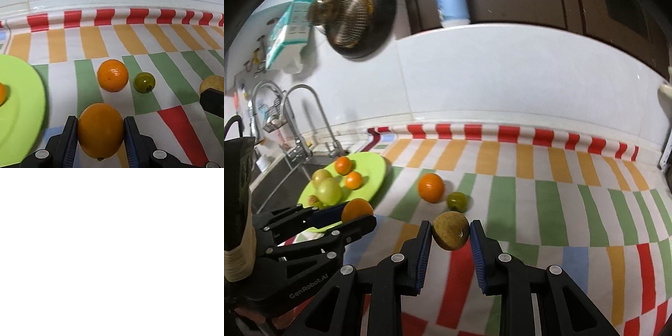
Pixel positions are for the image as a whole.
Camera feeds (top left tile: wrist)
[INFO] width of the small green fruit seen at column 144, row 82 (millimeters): 30
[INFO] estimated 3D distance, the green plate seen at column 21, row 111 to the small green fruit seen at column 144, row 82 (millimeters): 156
